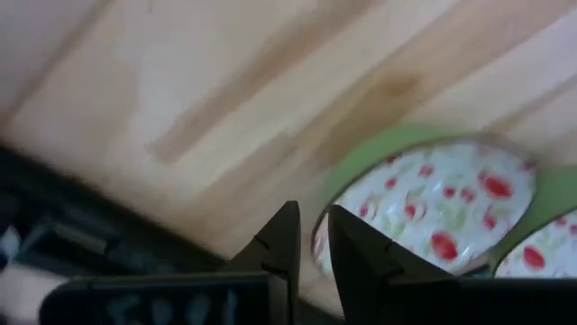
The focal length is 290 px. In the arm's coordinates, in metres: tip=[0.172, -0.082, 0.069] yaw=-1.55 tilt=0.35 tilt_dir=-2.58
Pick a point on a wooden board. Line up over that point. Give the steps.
Wooden board: pixel (201, 108)
Spot straight below the gripper: (284, 119)
Offset right in the image ≈ -0.045 m
Offset up in the image ≈ 0.011 m
Image right, in the arm's axes = (cos(yaw), sin(yaw)) = (cos(-1.55), sin(-1.55)) = (0.021, -1.000)
Image up, in the arm's axes = (-sin(yaw), cos(yaw)) = (1.000, 0.021)
Move = offset right × image right + offset up × image up = -0.045 × (0.021, -1.000) + 0.011 × (1.000, 0.021) = (0.010, 0.045) m
Target = tip + move = (0.172, -0.082) + (0.010, 0.045) = (0.182, -0.037) m
Distance to move = √(0.010² + 0.045²) = 0.046 m
Lined up before moving (within 0.02 m)? 0.046 ≥ 0.02, so no
